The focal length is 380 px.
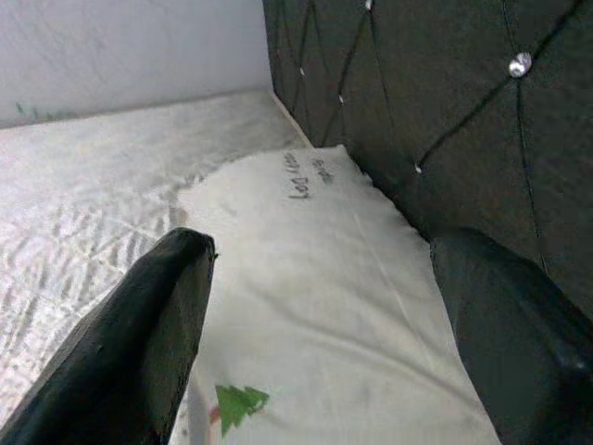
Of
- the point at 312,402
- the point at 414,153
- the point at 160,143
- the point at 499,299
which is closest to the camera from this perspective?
the point at 499,299

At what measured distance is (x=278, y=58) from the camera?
1.116 m

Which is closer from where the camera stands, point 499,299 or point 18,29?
point 499,299

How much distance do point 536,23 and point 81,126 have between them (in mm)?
1239

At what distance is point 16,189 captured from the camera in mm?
880

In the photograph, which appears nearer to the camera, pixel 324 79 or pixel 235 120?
pixel 324 79

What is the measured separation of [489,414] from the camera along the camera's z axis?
0.079 m

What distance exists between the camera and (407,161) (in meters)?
0.510

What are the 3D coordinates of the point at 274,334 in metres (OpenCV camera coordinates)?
(-0.020, 0.102, 0.335)

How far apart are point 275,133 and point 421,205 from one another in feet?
1.970

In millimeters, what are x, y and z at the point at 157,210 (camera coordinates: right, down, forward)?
(-285, -17, 770)

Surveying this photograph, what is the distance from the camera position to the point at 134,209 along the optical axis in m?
0.782

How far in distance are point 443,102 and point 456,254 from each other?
1.184 feet

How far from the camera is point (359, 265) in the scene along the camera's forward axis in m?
0.374

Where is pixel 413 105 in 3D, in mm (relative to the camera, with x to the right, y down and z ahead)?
(142, -139, 461)

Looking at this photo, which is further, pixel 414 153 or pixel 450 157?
pixel 414 153

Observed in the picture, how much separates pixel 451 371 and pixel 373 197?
0.830ft

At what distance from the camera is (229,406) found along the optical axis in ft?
1.012

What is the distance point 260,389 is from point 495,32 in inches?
14.06

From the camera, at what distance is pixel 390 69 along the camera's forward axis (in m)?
0.497

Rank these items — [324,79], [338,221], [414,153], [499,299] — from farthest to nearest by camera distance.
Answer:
[324,79]
[414,153]
[338,221]
[499,299]

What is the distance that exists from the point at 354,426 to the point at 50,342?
462mm

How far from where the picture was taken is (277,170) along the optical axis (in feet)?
1.786
